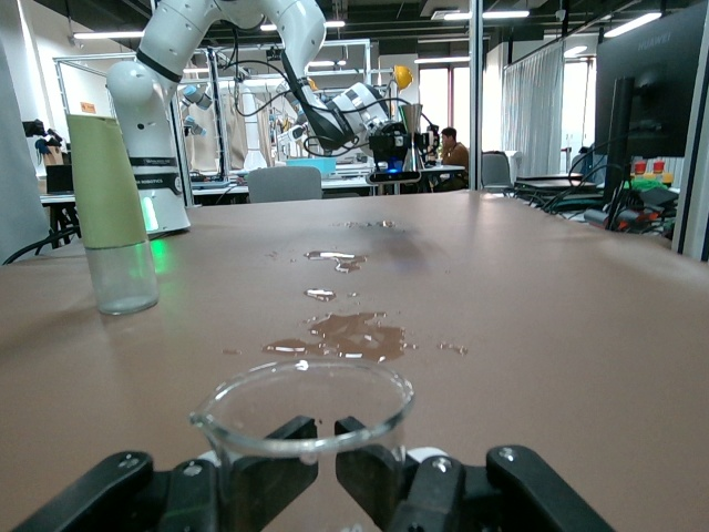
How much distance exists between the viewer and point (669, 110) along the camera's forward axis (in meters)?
0.985

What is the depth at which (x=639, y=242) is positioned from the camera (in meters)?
0.727

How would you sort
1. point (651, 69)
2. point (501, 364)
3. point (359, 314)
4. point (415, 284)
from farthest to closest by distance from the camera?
point (651, 69), point (415, 284), point (359, 314), point (501, 364)

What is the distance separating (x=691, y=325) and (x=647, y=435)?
210 mm

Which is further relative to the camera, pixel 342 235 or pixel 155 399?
pixel 342 235

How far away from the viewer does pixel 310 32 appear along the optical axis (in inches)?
34.38

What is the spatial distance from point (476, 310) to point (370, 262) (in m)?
0.267

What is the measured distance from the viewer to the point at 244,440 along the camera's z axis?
0.357 feet

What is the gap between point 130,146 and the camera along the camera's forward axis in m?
0.986

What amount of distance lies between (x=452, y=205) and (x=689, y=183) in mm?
790

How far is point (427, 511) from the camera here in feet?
0.320

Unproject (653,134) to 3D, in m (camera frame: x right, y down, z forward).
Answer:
(0.727, -0.326, 1.042)

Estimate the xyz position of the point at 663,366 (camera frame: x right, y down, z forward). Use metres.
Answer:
(0.246, 0.079, 0.341)

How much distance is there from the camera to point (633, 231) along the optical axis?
894 mm

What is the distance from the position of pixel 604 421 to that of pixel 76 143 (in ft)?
1.874

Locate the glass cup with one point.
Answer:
(302, 401)

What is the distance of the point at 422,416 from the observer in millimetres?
295

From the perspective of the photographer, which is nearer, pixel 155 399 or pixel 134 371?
pixel 155 399
